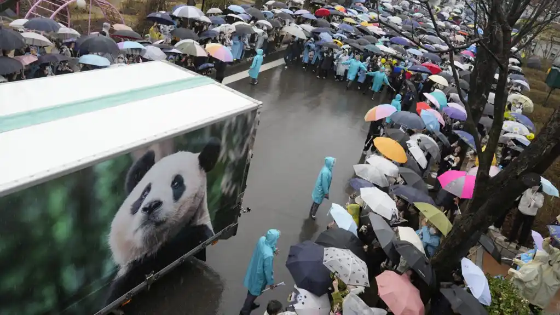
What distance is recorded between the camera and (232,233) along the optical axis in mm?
7102

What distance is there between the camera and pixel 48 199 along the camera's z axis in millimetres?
3840

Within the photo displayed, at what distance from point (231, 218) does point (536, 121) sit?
1563 centimetres

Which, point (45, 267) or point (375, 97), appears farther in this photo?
point (375, 97)

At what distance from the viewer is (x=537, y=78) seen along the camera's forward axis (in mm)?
26109

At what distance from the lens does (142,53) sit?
11.3 metres

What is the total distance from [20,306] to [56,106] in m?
2.18

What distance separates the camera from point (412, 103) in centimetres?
1596

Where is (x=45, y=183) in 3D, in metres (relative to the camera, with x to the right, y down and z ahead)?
(-2.09, 0.23, 3.75)

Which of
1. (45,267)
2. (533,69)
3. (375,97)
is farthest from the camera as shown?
(533,69)

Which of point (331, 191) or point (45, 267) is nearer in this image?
point (45, 267)

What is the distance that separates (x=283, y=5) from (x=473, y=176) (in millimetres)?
18128

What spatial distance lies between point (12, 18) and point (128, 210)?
57.9ft

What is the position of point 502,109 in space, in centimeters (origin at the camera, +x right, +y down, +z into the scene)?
(294, -64, 556)

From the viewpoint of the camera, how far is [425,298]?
605 cm

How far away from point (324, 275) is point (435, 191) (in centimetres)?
662

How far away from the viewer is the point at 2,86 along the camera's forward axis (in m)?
5.06

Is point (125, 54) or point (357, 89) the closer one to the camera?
point (125, 54)

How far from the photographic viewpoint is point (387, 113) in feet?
35.6

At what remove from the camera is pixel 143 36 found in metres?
18.5

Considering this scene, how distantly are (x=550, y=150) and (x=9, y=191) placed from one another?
580 cm

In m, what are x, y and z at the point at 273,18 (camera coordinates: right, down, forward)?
(-0.29, -6.69, 20.34)

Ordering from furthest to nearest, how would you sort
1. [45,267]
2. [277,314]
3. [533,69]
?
[533,69]
[277,314]
[45,267]
